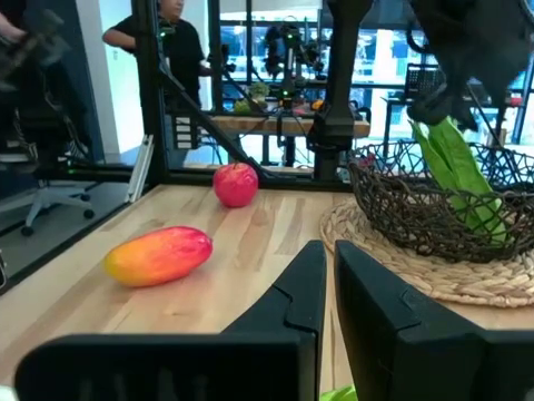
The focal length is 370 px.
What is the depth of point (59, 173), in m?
0.791
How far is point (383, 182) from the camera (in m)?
0.456
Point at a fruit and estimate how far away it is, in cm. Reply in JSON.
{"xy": [157, 257], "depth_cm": 39.4}
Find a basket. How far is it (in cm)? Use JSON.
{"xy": [533, 198], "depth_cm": 39.3}
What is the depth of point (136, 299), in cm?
38.7
